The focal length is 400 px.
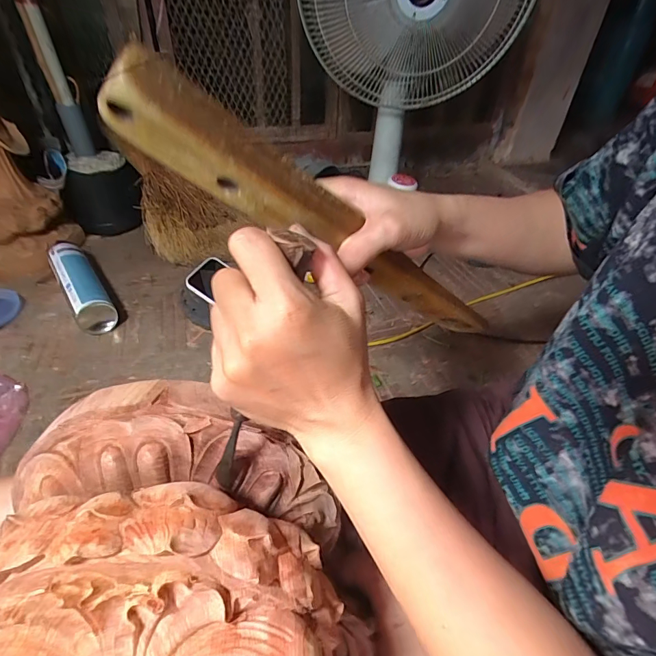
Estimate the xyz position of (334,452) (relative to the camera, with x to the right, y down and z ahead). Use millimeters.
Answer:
(4, 67, 213)

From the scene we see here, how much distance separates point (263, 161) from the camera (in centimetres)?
22.1

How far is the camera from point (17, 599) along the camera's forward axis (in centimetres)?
21.6

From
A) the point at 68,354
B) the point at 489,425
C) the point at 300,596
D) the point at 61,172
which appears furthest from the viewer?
the point at 61,172

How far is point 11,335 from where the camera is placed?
71.1cm

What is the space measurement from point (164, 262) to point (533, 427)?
82.1 centimetres

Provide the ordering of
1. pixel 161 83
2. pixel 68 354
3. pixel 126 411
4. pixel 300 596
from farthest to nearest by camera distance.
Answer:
pixel 68 354 > pixel 126 411 > pixel 300 596 > pixel 161 83

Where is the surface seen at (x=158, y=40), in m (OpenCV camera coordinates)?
(-0.402, -0.682, 0.940)

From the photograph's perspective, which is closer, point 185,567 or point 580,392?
point 185,567

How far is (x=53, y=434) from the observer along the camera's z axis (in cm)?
27.7

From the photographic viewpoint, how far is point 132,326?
2.410ft

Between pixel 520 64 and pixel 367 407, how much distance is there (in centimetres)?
151.7

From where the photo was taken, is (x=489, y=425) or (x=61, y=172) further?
(x=61, y=172)

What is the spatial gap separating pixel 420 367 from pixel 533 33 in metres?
1.233

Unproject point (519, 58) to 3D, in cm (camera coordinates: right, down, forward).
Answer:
(61.2, -86.2, 126.7)

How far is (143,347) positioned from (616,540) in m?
0.681

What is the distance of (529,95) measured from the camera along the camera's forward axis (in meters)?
1.356

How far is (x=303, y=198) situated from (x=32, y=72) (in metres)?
1.041

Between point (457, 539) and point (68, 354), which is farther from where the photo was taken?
point (68, 354)

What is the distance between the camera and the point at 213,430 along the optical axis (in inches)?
10.80

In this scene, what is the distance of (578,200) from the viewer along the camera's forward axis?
32.4 cm

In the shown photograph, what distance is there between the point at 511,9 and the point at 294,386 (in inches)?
35.73

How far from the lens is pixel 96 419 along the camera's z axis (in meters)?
0.270
